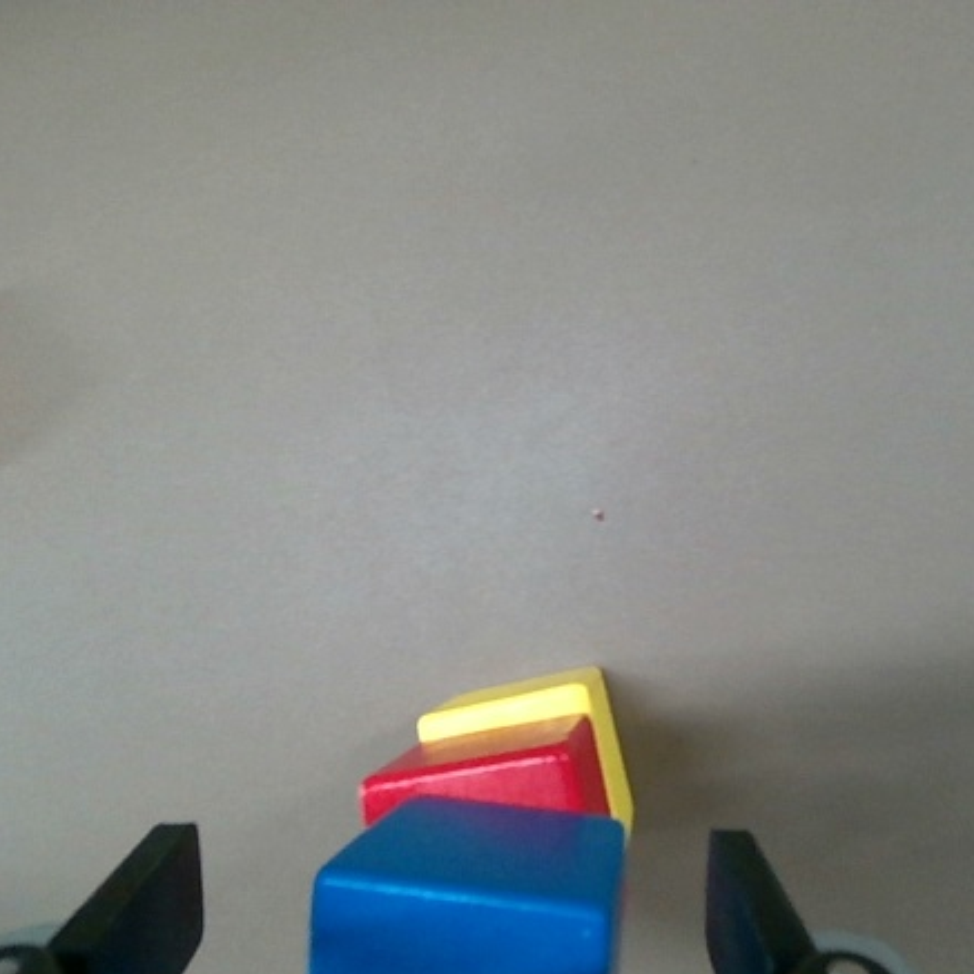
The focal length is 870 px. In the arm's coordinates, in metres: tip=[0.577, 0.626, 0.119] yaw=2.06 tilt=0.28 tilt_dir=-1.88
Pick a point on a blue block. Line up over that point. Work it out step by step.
Blue block: at (462, 914)
Going straight down, the gripper lands at: (463, 852)
Gap right in the image ≈ 0.007 m
Gap up in the image ≈ -0.002 m
Image right, in the arm's axes = (cos(yaw), sin(yaw)) = (cos(2.06), sin(2.06)) = (-0.470, 0.883)
Image up, in the arm's axes = (-sin(yaw), cos(yaw)) = (-0.883, -0.470)
Move = gap right * image right + gap up * image up = 0.007 * (-0.470, 0.883) + (-0.002) * (-0.883, -0.470) = (-0.002, 0.007) m
Target = tip + move = (0.577, 0.626) + (-0.002, 0.007) = (0.575, 0.633) m
Length of the move = sqrt((-0.002)^2 + 0.007^2) = 0.007 m
Lined up before the move (within 0.02 m)? 0.007 < 0.02, so yes
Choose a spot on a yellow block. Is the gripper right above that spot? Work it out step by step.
Yellow block: at (571, 692)
Going straight down, the gripper lands at: (463, 852)
Gap right in the image ≈ 0.009 m
Gap up in the image ≈ 0.021 m
Image right, in the arm's axes = (cos(yaw), sin(yaw)) = (cos(2.06), sin(2.06)) = (-0.470, 0.883)
Image up, in the arm's axes = (-sin(yaw), cos(yaw)) = (-0.883, -0.470)
Move = gap right * image right + gap up * image up = 0.009 * (-0.470, 0.883) + 0.021 * (-0.883, -0.470) = (-0.023, -0.002) m
Target = tip + move = (0.577, 0.626) + (-0.023, -0.002) = (0.554, 0.624) m
Length of the move = sqrt((-0.023)^2 + (-0.002)^2) = 0.023 m
Lined up (within 0.02 m)? 0.023 >= 0.02, so no
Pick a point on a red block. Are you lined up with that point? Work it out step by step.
Red block: at (542, 763)
Going straight down, the gripper lands at: (463, 852)
Gap right in the image ≈ 0.010 m
Gap up in the image ≈ 0.010 m
Image right, in the arm's axes = (cos(yaw), sin(yaw)) = (cos(2.06), sin(2.06)) = (-0.470, 0.883)
Image up, in the arm's axes = (-sin(yaw), cos(yaw)) = (-0.883, -0.470)
Move = gap right * image right + gap up * image up = 0.010 * (-0.470, 0.883) + 0.010 * (-0.883, -0.470) = (-0.014, 0.004) m
Target = tip + move = (0.577, 0.626) + (-0.014, 0.004) = (0.563, 0.630) m
Length of the move = sqrt((-0.014)^2 + 0.004^2) = 0.015 m
Lined up (within 0.02 m)? 0.015 < 0.02, so yes
